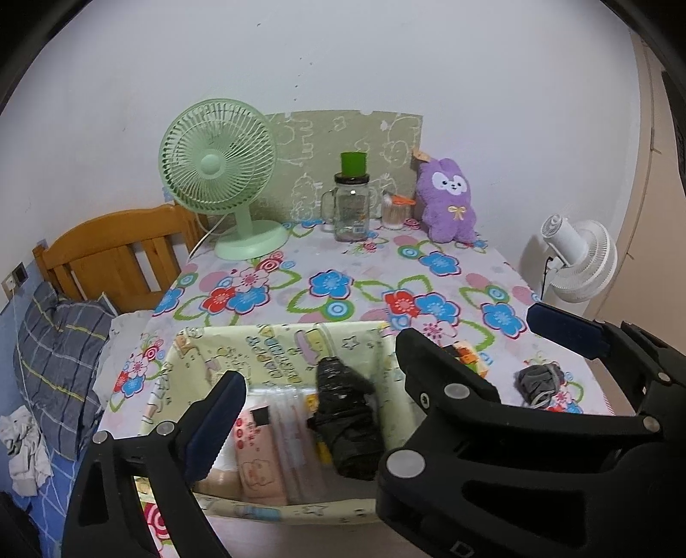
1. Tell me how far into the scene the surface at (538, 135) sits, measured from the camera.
about 51.5 centimetres
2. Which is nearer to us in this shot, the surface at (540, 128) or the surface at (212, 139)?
the surface at (212, 139)
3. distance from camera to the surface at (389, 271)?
about 46.8 centimetres
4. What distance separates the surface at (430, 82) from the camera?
about 45.1 centimetres
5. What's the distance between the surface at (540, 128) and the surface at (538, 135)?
about 2.8 centimetres
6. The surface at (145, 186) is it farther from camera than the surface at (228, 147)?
yes
